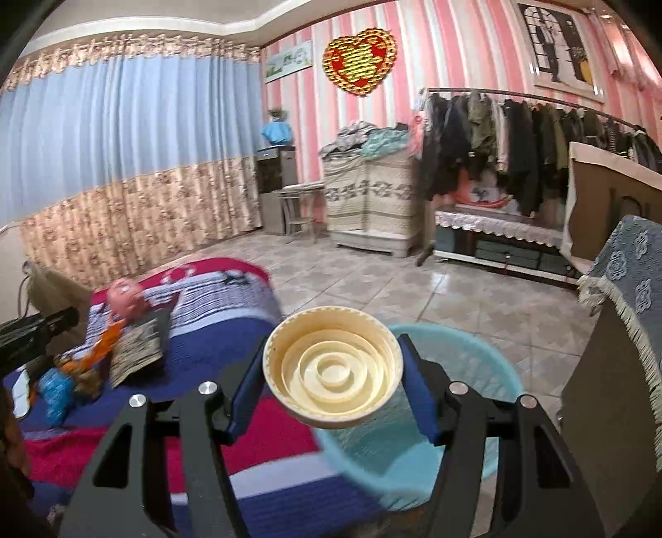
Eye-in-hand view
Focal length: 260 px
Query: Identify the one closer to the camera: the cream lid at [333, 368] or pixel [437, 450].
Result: The cream lid at [333, 368]
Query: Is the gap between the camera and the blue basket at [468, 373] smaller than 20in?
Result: Yes
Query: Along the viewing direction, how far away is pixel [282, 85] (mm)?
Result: 2484mm
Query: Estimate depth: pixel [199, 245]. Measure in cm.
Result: 258.6cm
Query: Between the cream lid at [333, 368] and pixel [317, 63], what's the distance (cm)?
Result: 310.5cm
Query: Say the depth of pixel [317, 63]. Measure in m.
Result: 2.130m
